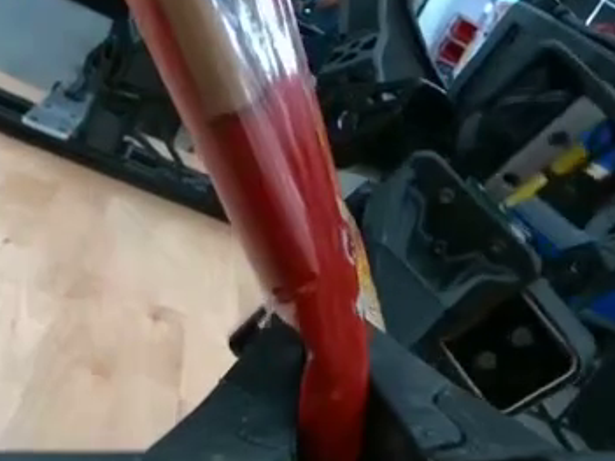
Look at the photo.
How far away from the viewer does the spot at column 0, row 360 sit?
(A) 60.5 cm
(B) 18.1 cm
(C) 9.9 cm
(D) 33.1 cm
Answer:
(D)
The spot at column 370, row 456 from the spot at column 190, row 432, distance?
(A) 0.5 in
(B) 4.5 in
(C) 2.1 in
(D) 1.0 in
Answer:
(D)
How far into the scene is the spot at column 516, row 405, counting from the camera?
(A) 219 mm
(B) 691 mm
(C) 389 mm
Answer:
(A)
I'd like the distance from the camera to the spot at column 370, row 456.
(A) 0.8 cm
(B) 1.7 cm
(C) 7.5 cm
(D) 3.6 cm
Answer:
(C)
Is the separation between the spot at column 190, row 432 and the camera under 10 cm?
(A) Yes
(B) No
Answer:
(A)
